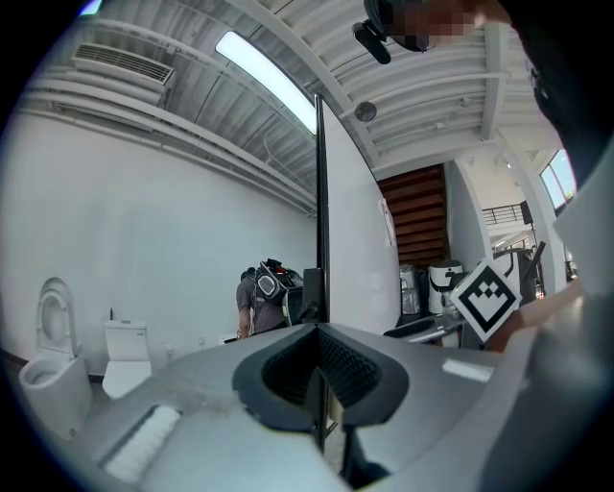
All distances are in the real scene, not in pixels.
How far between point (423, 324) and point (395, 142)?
2.309 metres

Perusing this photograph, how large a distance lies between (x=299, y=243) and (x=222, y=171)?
1.853m

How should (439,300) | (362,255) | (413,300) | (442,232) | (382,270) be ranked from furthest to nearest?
(442,232)
(413,300)
(439,300)
(382,270)
(362,255)

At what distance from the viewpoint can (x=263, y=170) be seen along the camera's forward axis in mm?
1902

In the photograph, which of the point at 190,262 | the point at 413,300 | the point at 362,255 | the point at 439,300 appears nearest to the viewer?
the point at 362,255

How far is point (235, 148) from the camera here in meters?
1.410

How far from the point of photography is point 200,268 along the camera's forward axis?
1.475m

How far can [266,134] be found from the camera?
1.573 m

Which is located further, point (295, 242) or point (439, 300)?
point (295, 242)

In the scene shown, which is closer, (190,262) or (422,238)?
(190,262)

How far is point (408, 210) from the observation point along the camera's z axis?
231.5 cm

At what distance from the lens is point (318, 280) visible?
0.196m

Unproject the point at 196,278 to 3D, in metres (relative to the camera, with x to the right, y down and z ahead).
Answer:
(-1.324, 0.348, 1.409)

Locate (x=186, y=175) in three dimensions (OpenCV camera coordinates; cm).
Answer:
(-161.1, -95.0, 142.7)

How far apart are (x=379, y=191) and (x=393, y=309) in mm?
725

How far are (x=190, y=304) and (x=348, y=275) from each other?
1.832m

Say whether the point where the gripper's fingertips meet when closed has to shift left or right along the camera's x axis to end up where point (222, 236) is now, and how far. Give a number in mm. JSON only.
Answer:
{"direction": "left", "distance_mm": 1177}

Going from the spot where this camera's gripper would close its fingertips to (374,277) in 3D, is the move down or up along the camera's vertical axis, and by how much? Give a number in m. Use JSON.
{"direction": "down", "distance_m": 0.042}

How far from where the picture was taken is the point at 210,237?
162.1cm

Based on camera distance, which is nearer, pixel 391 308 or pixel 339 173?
pixel 339 173

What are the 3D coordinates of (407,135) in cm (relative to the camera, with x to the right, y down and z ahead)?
(127.0, -148.6, 139.5)

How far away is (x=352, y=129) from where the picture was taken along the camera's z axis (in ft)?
4.797

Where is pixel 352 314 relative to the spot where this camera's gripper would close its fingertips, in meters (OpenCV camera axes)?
(0.078, 0.083, 0.165)

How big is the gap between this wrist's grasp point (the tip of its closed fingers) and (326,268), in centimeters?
11.2

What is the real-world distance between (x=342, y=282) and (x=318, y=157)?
0.837 ft

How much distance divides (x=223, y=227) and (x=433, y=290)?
3.199 m

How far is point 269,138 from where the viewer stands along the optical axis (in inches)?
65.10
